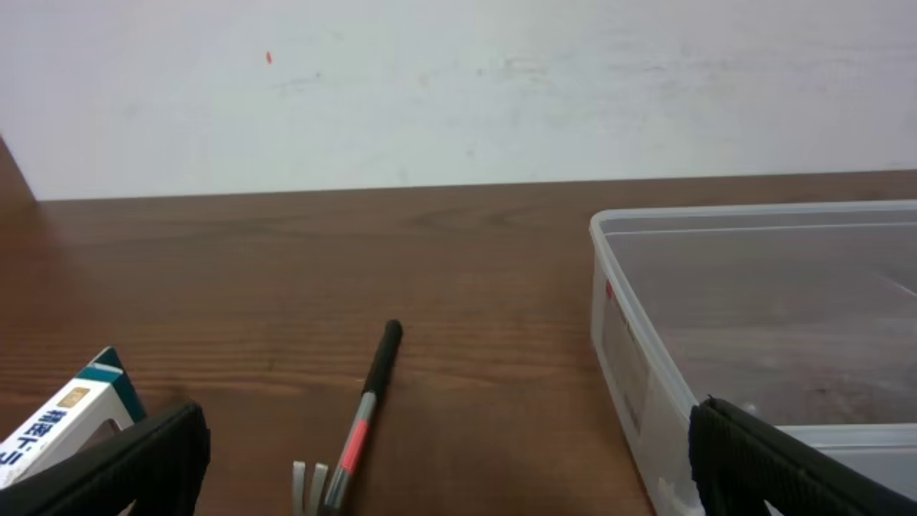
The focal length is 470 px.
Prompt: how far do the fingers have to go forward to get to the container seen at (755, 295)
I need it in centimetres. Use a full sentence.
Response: Depth-wise, along the approach, the container seen at (755, 295) lies in front of the fingers by 23.5 cm.

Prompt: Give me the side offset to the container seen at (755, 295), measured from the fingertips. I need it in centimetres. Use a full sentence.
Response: Lining my fingers up with the container seen at (755, 295) takes a sideways move of 22.5 cm to the right.

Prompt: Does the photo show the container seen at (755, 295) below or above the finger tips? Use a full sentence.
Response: The container seen at (755, 295) appears above the finger tips in the photo.

